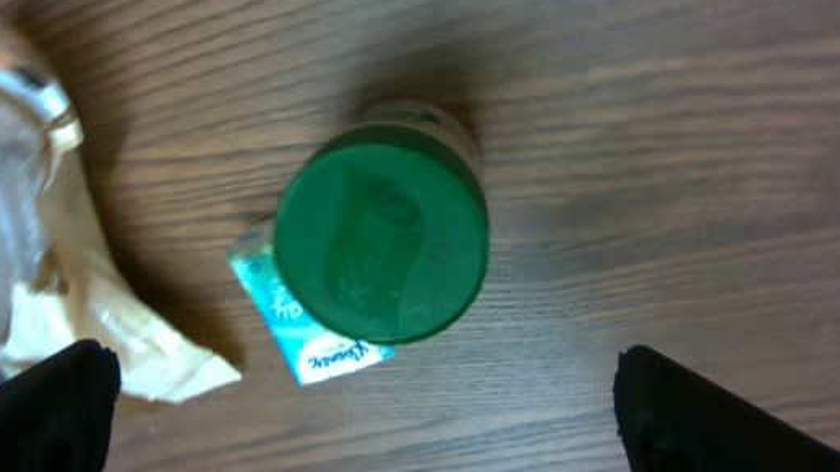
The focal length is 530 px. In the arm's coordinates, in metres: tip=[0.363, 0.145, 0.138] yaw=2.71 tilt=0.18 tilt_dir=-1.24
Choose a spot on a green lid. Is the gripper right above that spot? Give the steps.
Green lid: pixel (383, 221)
Where the gripper would land: (404, 235)
Error right in the picture ≈ -0.006 m
Error up in the picture ≈ 0.004 m
Picture right, in the arm's axes = (cos(yaw), sin(yaw)) = (cos(2.71), sin(2.71)) = (-0.908, 0.418)
Picture up, in the arm's axes = (-sin(yaw), cos(yaw)) = (-0.418, -0.908)
Move = error right · picture right + error up · picture up = -0.006 · (-0.908, 0.418) + 0.004 · (-0.418, -0.908) = (0.004, -0.006) m
Target = tip + move = (0.363, 0.145) + (0.004, -0.006) = (0.367, 0.139) m
Length of the move = √(0.004² + (-0.006)²) = 0.007 m
Lined up (within 0.02 m)? 0.007 < 0.02, so yes
